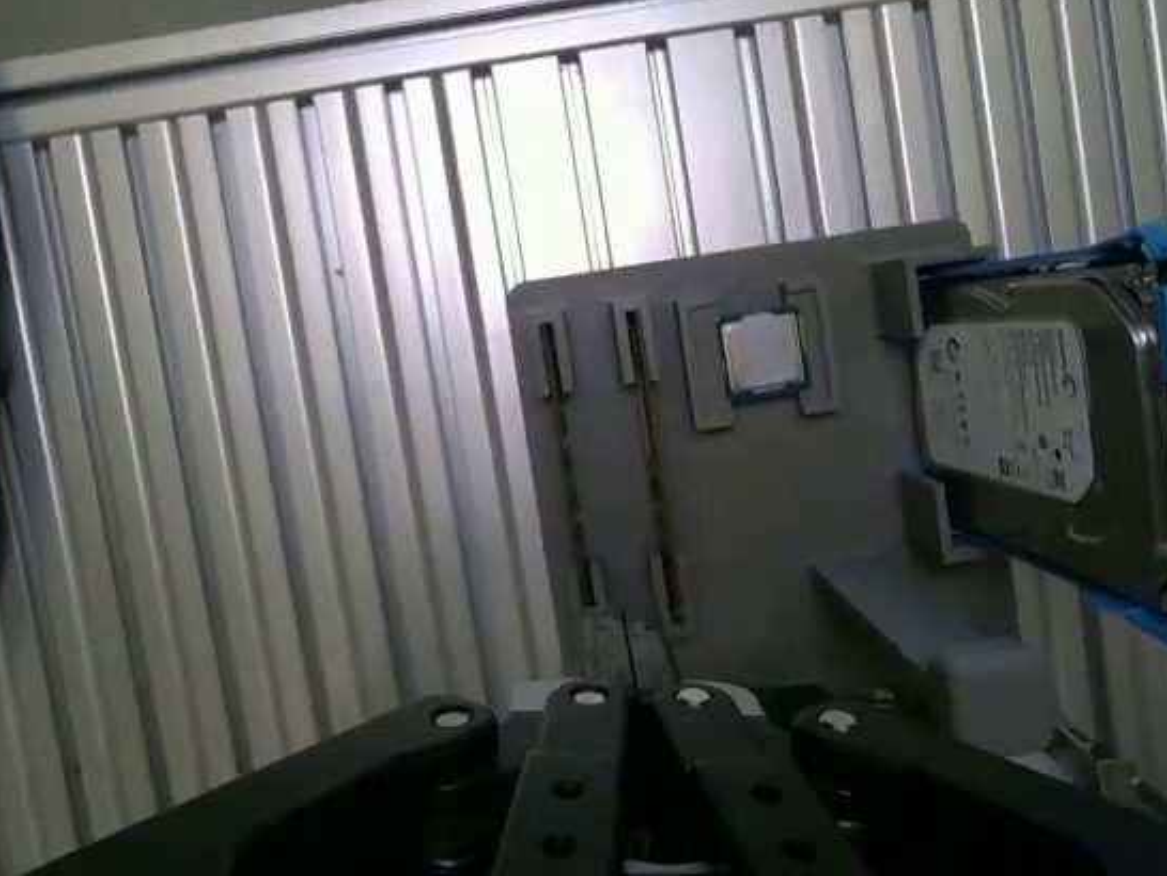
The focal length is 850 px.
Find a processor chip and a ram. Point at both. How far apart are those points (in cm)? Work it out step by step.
Processor chip: at (759, 355), depth: about 35.9 cm
Ram: at (569, 468), depth: about 37.0 cm
Offset in the image plane: about 9.4 cm
Depth offset = 37.0 - 35.9 = 1.1 cm
Distance = sqrt(offset in the image plane^2 + depth offset^2) = sqrt(9.4^2 + 1.1^2) = 9.5 cm
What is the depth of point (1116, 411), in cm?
24.1
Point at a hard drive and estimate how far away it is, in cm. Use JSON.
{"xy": [1041, 419], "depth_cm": 27.7}
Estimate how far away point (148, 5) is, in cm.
106.0
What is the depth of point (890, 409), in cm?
37.1
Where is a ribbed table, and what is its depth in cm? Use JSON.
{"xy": [259, 407], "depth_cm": 37.8}
